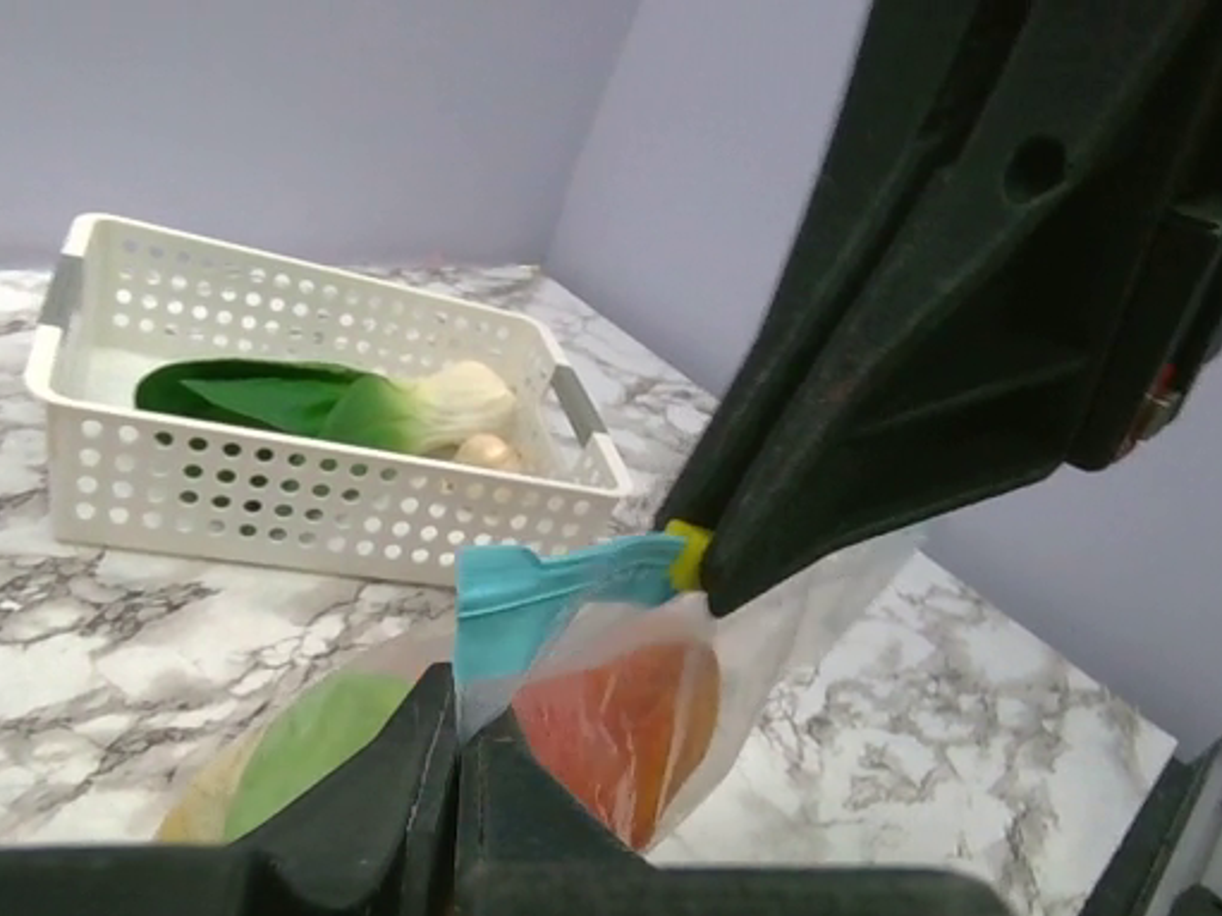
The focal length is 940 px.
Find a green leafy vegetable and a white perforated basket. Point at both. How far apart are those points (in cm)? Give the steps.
Green leafy vegetable: pixel (290, 398), depth: about 48.0 cm
White perforated basket: pixel (314, 491), depth: about 45.1 cm
Gap across the image: about 5.4 cm
Depth gap = 48.0 - 45.1 = 2.9 cm
Total distance = sqrt(gap across the image^2 + depth gap^2) = sqrt(5.4^2 + 2.9^2) = 6.1 cm
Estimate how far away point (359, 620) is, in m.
0.475
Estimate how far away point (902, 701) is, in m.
0.585
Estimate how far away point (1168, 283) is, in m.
0.151
